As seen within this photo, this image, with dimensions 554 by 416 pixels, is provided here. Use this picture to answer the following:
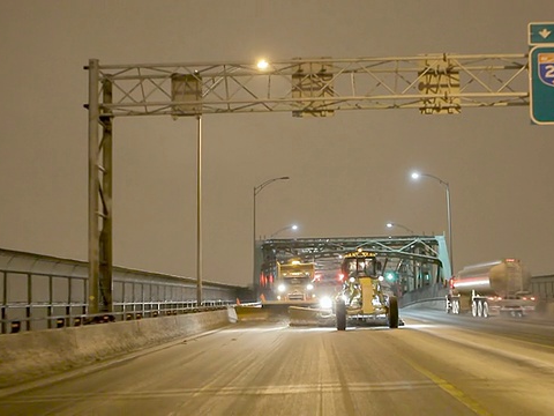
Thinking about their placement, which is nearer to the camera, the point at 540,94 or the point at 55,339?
the point at 55,339

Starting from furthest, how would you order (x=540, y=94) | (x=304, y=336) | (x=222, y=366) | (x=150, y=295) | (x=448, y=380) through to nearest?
(x=150, y=295), (x=304, y=336), (x=540, y=94), (x=222, y=366), (x=448, y=380)

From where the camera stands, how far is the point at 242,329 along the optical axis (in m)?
41.3

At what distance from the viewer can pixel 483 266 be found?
54770 millimetres

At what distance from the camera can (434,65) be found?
26.7m

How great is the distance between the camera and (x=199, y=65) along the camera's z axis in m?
26.6

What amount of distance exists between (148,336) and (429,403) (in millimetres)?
17728

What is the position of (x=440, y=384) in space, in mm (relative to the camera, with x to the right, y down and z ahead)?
(2775, 2992, 14921)

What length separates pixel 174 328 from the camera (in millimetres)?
33671

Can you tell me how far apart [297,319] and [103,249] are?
17650 millimetres

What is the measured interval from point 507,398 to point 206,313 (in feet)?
101

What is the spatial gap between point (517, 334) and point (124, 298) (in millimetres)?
15697

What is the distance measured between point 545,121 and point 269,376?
12.8 metres

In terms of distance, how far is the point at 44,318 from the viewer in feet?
64.8

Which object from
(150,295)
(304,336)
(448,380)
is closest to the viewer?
(448,380)

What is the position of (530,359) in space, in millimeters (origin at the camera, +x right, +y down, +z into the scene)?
(5616, 3366, 19395)

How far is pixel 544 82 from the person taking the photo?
84.2ft

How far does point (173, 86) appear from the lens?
2752 centimetres

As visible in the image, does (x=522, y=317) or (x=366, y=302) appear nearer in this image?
(x=366, y=302)

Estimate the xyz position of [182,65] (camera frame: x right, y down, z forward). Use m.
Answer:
(-2.82, -4.27, 26.61)

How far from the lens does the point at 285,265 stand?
233ft

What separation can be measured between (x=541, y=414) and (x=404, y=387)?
3.60m

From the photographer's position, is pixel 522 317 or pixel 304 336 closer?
pixel 304 336
